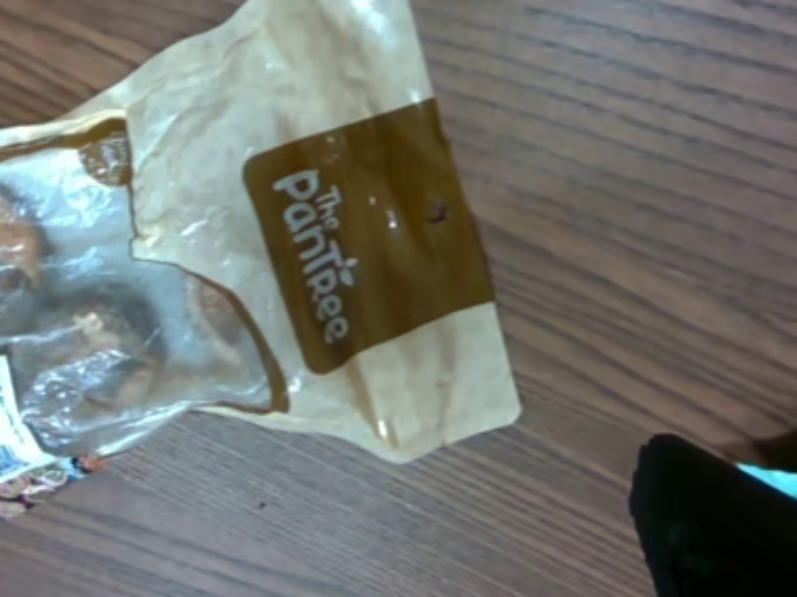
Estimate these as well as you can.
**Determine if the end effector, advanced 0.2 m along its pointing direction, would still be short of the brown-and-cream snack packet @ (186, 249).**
No

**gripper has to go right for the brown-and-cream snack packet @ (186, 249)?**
No

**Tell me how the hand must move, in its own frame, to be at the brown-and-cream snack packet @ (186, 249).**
Left: 0.039 m, then down: 0.027 m, then forward: 0.118 m

